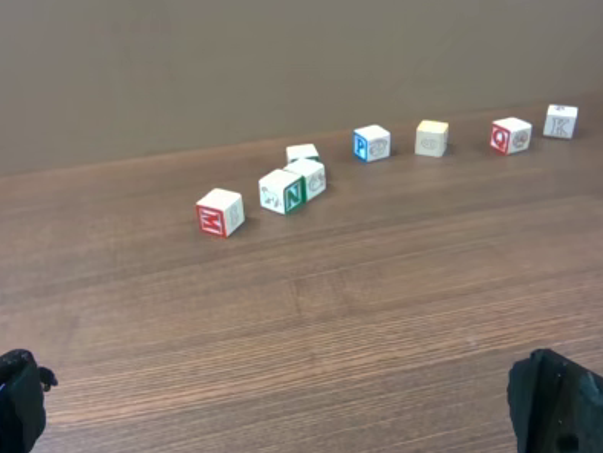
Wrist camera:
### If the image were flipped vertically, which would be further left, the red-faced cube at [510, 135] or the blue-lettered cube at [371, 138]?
the blue-lettered cube

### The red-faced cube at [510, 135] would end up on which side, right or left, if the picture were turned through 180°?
left

